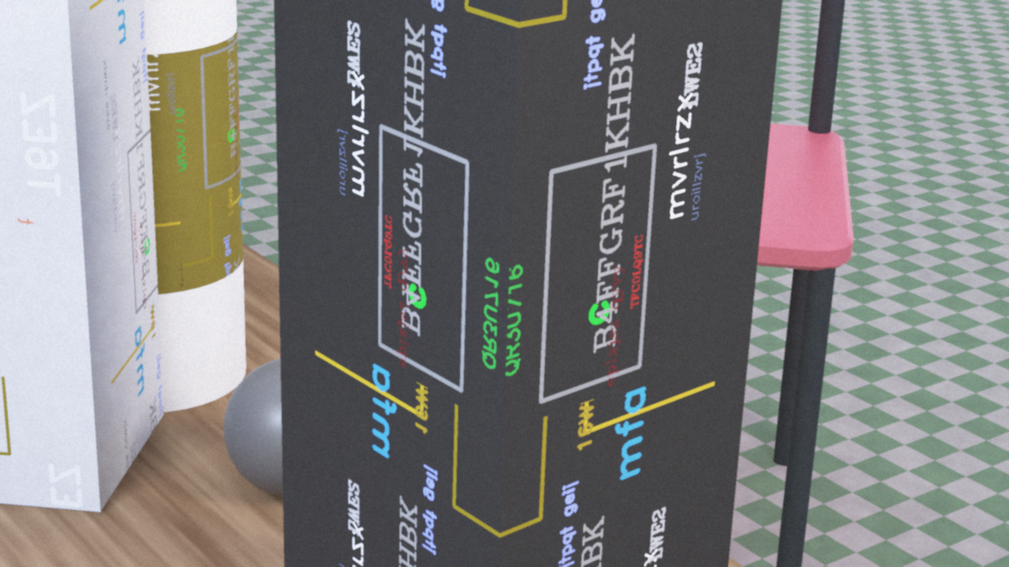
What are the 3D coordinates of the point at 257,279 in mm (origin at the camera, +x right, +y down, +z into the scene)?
(-92, -2, 646)

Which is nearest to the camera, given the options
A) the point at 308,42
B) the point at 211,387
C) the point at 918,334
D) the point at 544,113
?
the point at 544,113

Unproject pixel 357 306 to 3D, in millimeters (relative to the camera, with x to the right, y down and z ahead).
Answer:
(-29, 5, 342)

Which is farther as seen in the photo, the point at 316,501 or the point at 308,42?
the point at 316,501

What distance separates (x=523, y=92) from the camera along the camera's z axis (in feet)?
0.954

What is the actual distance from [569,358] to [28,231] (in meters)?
0.194

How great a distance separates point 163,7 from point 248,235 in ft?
8.333

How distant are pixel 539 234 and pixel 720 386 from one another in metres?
0.068

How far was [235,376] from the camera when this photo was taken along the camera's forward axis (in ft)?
1.838

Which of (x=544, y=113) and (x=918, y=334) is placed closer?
(x=544, y=113)

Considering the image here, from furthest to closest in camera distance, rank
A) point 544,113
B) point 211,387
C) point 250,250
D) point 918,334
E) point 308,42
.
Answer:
point 918,334
point 250,250
point 211,387
point 308,42
point 544,113

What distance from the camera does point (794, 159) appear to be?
202.8 cm

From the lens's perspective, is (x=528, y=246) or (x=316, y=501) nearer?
(x=528, y=246)

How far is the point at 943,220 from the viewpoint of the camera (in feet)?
10.496

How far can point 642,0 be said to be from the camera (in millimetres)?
302

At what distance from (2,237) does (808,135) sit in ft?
5.722

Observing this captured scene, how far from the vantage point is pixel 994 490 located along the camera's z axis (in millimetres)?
2259

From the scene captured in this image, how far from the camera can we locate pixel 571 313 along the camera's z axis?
31.6cm

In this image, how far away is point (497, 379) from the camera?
312mm

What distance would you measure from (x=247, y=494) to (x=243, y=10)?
4.101 m

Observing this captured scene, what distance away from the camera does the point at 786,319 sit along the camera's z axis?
275.1 cm

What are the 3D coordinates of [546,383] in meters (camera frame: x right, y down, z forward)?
(0.008, 0.018, 0.317)
